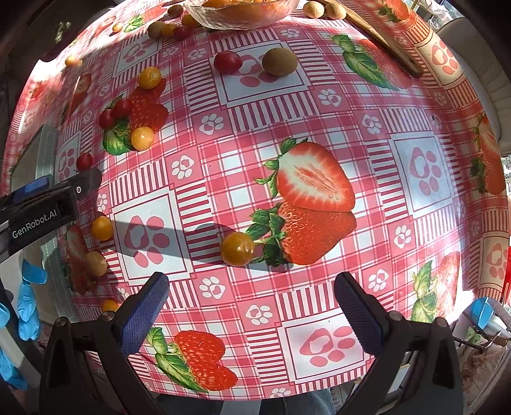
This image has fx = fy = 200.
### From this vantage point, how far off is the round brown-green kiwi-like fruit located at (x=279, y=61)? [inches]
4.5

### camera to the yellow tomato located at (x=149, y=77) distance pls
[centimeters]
13.1

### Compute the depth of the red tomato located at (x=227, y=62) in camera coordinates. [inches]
4.9

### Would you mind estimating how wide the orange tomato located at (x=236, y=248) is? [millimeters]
21

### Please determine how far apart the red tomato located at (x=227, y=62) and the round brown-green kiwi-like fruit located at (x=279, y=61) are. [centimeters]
4.3

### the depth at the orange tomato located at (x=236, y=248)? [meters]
0.122

